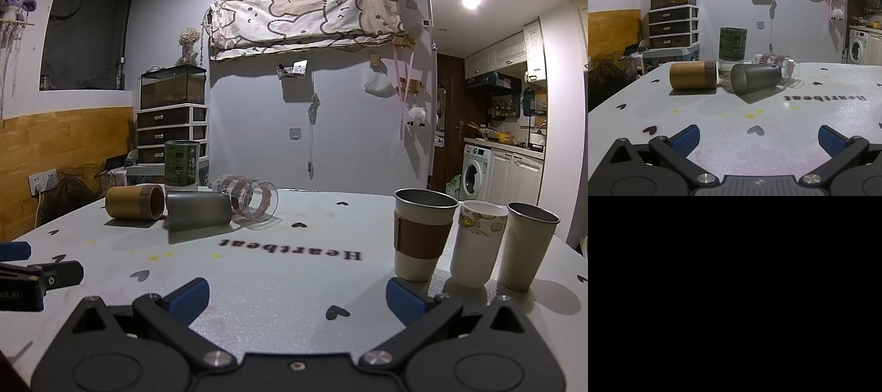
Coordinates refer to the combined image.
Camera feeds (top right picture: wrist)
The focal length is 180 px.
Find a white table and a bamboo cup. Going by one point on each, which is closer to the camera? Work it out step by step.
White table: pixel (791, 142), depth ≈ 26.6 cm
Bamboo cup: pixel (693, 75), depth ≈ 42.2 cm
Depths: 26.6 < 42.2
Closer to the camera: white table
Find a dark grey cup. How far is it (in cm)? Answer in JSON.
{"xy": [756, 78], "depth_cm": 40.3}
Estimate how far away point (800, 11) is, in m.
1.210
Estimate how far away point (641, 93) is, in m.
0.422
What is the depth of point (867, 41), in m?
2.459
